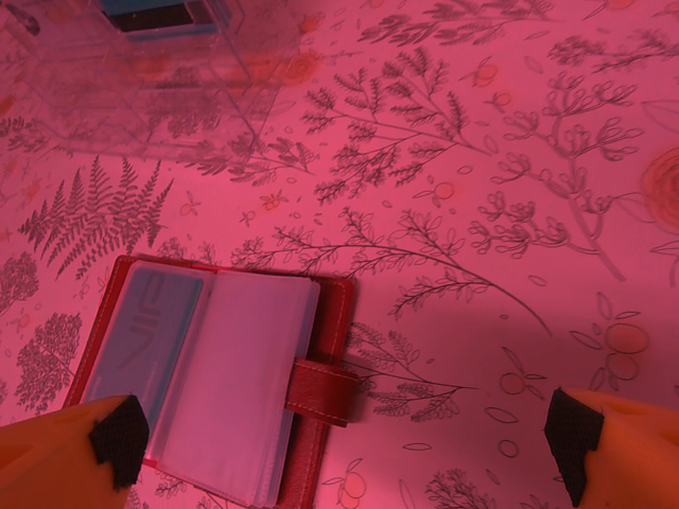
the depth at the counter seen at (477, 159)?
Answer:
0.194 meters
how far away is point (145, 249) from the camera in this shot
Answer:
0.260 meters
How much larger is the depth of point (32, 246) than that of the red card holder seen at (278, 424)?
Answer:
0.144 meters
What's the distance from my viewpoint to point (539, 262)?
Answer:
0.167 meters
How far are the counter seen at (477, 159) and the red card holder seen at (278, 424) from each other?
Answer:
0.147 meters
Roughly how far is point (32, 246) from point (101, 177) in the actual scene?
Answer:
0.076 meters
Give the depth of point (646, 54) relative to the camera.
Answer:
0.180 meters
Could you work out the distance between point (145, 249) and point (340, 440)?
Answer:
0.172 meters
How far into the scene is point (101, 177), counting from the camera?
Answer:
0.309 meters
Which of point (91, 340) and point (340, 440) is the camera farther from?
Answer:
point (91, 340)
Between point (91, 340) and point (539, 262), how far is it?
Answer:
0.241 meters
